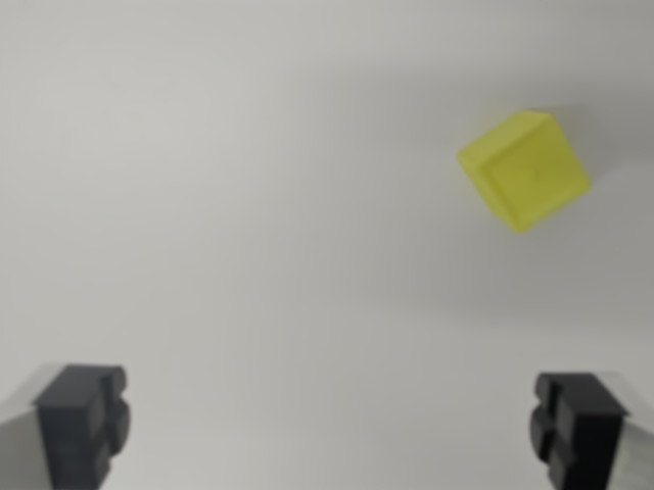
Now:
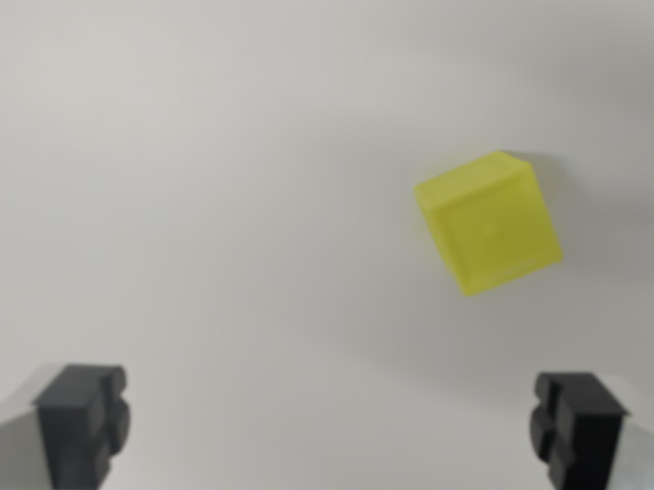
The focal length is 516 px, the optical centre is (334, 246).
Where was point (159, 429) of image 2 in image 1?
[279, 395]
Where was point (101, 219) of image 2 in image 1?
[207, 230]
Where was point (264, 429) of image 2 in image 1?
[365, 381]
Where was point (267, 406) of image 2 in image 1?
[364, 361]
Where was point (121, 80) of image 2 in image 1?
[206, 115]
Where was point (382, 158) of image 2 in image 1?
[425, 135]
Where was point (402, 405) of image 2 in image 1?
[478, 341]
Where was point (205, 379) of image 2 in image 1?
[310, 346]
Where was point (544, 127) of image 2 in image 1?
[557, 82]
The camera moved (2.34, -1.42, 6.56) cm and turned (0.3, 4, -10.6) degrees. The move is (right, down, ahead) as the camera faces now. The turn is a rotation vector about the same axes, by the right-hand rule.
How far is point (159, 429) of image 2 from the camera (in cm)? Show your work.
Same point in image 1: (279, 395)
Lens distortion: small
Without the rotation = (279, 395) rotated by (-0.3, -4, 10.6) degrees = (215, 384)
Parallax in x = 215 - 159 = 56 px
Pixels from centre = 215 - 334 = -119 px
Depth = (focal length × move right - pixels from centre × move ahead) / parallax = (516 × 2.34 - (-119) × 6.56) / 56 = (1207.44 - (-780.64)) / 56 = 1988.08 / 56 = 35.5 cm
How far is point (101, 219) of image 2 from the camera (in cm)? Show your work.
Same point in image 1: (207, 230)
Lens distortion: small
Without the rotation = (207, 230) rotated by (-0.3, -4, 10.6) degrees = (173, 205)
Parallax in x = 173 - 101 = 72 px
Pixels from centre = 173 - 334 = -161 px
Depth = (focal length × move right - pixels from centre × move ahead) / parallax = (516 × 2.34 - (-161) × 6.56) / 72 = (1207.44 - (-1056.16)) / 72 = 2263.6 / 72 = 31.4 cm
